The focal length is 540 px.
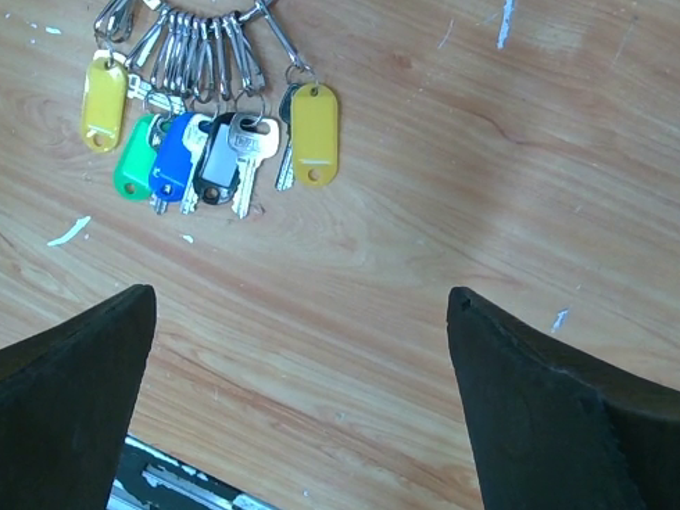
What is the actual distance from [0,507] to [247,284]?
21.0 centimetres

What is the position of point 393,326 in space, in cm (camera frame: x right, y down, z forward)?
(2.7, 3.6, 28.1)

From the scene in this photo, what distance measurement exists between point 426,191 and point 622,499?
0.199 meters

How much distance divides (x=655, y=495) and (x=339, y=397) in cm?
24.6

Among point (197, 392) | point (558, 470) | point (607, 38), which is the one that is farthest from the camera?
point (197, 392)

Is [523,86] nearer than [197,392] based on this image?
Yes

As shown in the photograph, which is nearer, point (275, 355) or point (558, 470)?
point (558, 470)

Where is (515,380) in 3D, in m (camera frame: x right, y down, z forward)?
(0.032, 0.023, 0.100)

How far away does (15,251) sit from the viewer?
30.6 centimetres

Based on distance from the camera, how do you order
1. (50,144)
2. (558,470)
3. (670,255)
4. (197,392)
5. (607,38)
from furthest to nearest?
1. (197,392)
2. (50,144)
3. (670,255)
4. (607,38)
5. (558,470)

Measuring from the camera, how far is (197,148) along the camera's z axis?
0.263m

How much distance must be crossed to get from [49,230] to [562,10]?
0.929 feet

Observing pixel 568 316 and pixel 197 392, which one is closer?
pixel 568 316

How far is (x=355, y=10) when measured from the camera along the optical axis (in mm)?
237

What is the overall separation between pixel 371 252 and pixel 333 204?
0.100 feet

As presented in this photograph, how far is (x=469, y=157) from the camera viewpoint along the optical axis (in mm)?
249

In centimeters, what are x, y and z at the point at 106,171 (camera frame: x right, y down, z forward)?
(-12.5, -4.5, 28.1)

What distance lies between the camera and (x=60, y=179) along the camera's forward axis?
0.942 feet

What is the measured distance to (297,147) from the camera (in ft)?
0.844

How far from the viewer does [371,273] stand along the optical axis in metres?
0.274

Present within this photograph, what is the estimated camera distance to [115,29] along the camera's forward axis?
0.838 ft

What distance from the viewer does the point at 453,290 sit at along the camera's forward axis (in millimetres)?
163

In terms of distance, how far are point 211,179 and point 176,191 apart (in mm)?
21
